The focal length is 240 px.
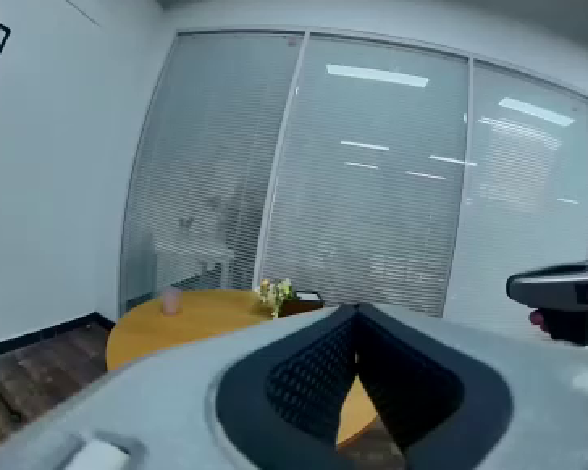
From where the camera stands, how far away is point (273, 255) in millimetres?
1504

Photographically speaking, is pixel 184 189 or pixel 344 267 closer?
pixel 344 267

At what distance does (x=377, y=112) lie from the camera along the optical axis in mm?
1270

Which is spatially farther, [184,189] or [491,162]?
[184,189]

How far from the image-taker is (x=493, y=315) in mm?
1205

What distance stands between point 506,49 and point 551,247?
1504 millimetres

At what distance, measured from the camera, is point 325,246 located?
1423 millimetres

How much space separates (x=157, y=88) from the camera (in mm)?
1637

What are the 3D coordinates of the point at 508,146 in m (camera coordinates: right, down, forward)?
(1.332, -0.523, 1.079)

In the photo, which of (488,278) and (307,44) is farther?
(307,44)

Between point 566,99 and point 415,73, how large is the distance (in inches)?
50.34

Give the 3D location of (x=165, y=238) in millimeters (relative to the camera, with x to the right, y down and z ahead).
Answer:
(-885, 43, 1694)

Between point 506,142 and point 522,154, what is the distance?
0.474 feet

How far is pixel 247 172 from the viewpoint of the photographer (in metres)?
1.50

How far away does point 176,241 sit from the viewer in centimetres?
167.0

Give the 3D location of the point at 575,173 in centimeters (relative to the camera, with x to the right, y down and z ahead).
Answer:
(194.2, -33.5, 95.0)

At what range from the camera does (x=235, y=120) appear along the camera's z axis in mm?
1493

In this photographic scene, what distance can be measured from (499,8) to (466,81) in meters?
0.90

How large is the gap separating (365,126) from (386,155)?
0.722 feet

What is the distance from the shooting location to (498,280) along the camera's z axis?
3.873 feet

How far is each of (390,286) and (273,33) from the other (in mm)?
1855
